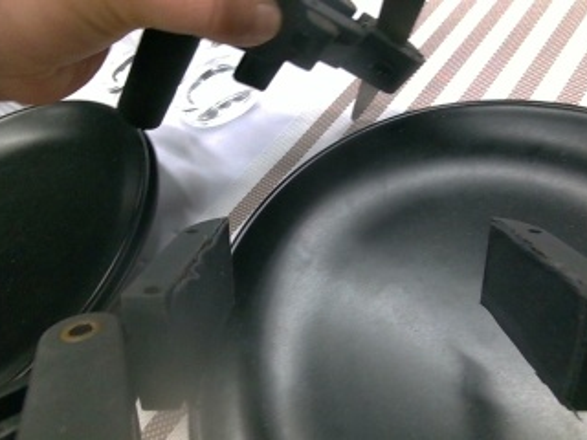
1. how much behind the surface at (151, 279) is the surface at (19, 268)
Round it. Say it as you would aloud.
fifteen centimetres
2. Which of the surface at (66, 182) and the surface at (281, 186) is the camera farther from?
the surface at (66, 182)
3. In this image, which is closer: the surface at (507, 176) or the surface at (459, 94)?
the surface at (507, 176)
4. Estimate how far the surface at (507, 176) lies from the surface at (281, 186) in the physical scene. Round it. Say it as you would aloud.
ten centimetres
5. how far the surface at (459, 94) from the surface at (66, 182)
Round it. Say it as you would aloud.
twenty-four centimetres
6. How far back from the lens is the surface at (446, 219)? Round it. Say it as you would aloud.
seventeen centimetres
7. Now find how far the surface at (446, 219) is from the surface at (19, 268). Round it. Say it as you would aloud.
twenty-two centimetres
